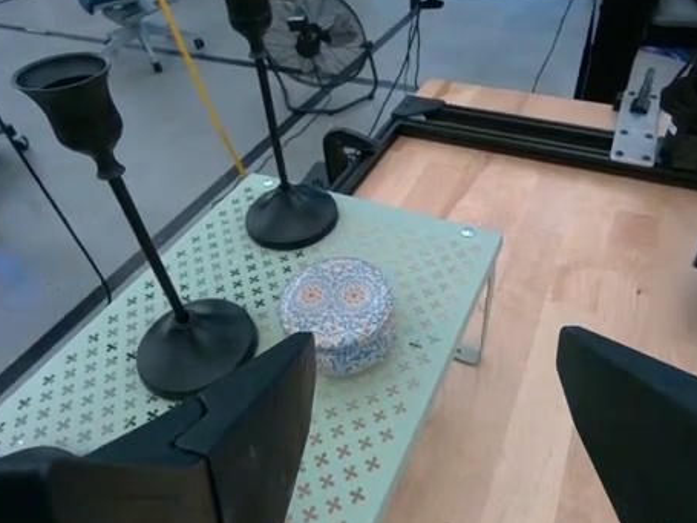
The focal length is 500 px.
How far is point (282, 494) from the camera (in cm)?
8.4
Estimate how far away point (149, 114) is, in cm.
263.5
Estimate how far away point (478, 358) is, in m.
0.434
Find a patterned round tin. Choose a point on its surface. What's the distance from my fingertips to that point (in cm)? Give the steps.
Where the fingertips would meet: at (433, 346), depth: about 11.0 cm
Patterned round tin: at (337, 299), depth: about 26.6 cm
Ahead = object depth - fingertip depth = 26.6 - 11.0 = 15.6 cm
Right of the fingertips: about -3.6 cm
Down from the fingertips: about 0.2 cm
Total distance = sqrt(ahead^2 + right^2 + down^2) = sqrt(15.6^2 + (-3.6)^2 + 0.2^2) = 16.0 cm
